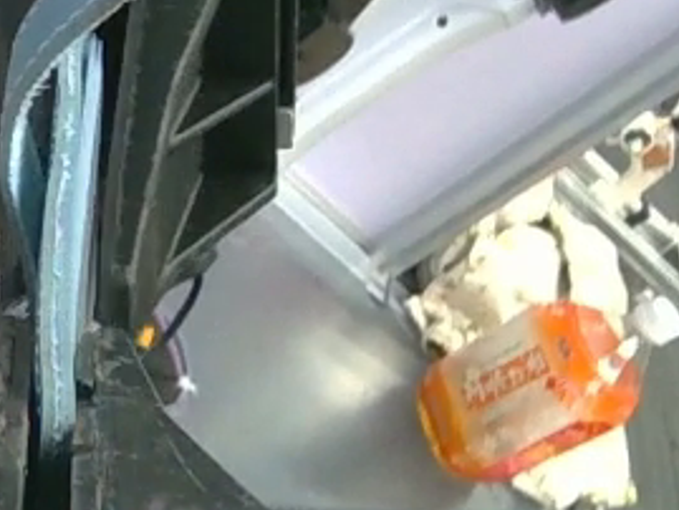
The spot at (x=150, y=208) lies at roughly 178 mm from the camera.
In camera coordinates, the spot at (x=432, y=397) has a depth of 928 mm.
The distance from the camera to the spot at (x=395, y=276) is 1015 mm.
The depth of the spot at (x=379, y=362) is 938 mm.
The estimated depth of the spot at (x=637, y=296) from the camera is 1364 mm.
